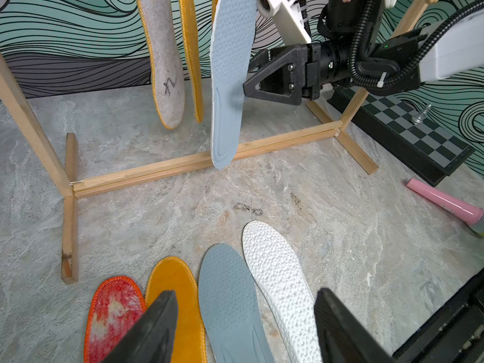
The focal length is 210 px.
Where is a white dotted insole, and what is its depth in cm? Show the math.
Pixel: (270, 256)
Edges: (267, 300), (306, 282)
Apparent size = sqrt((306 - 267)^2 + (300 - 282)^2) = 43 px
Real size ≈ 6.8 cm
Distance = focal length * real size / apparent size = 210 * 6.8 / 43 = 33.2 cm
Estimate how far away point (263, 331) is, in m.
0.289
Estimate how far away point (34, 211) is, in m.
0.336
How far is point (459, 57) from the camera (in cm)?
24.4
